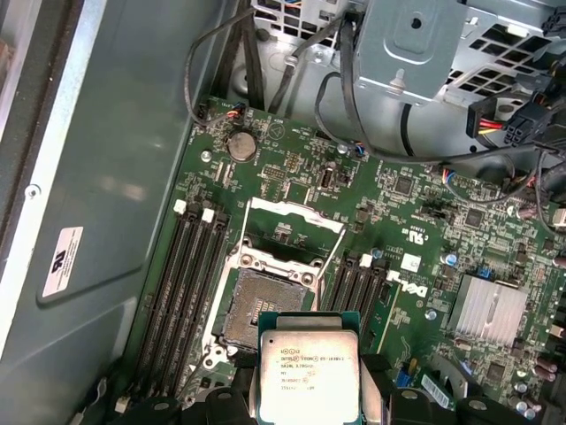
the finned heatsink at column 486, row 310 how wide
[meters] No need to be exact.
Around 0.05 meters, I'd say.
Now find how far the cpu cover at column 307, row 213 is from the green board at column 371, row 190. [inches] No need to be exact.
About 2 inches apart.
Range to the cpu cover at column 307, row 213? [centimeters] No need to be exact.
It's 26 centimeters away.
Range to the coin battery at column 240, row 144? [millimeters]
Somewhere near 255 millimeters.
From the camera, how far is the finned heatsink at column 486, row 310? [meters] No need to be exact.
I'd estimate 0.25 meters.
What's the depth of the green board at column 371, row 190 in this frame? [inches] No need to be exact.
10 inches from the camera.
